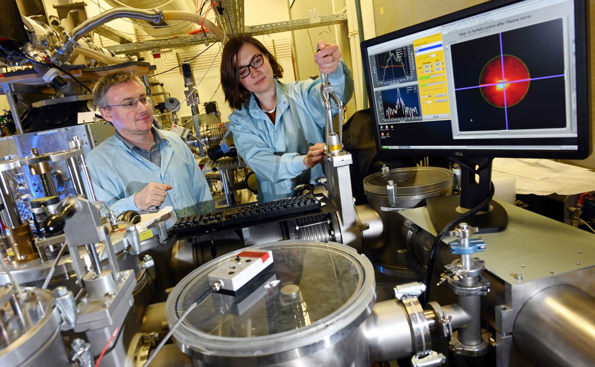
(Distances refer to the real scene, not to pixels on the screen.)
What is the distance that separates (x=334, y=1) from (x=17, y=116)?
3005 mm

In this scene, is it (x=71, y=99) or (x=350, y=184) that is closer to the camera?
(x=350, y=184)

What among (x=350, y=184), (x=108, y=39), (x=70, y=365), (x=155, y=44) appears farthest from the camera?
(x=108, y=39)

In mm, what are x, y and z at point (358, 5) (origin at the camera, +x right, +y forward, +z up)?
(536, 3018, 1555)

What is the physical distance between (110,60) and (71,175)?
2.29 metres

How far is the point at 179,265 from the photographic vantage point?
904mm

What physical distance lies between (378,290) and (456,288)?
1.22 ft

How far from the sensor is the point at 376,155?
4.38 ft

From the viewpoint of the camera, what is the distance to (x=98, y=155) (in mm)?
1574

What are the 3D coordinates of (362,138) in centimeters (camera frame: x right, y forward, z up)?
(27, 142, 19)

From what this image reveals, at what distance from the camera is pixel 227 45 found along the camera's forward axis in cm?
165

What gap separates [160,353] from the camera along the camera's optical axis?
0.60 meters

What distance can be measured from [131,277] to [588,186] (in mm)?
1257

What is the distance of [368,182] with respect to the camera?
3.64 ft

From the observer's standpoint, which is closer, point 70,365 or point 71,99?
point 70,365

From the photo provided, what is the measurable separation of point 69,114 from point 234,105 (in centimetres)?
86

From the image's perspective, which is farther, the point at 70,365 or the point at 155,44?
the point at 155,44

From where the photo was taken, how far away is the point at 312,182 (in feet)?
5.03

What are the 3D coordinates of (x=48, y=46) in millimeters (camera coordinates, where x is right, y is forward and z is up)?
(-1236, 1714, 680)

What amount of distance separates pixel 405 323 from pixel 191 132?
2325 mm

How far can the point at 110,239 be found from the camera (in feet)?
1.76

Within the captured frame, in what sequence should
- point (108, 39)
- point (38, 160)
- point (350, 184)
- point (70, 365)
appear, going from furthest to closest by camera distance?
point (108, 39) > point (350, 184) > point (38, 160) > point (70, 365)

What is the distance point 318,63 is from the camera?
1279mm
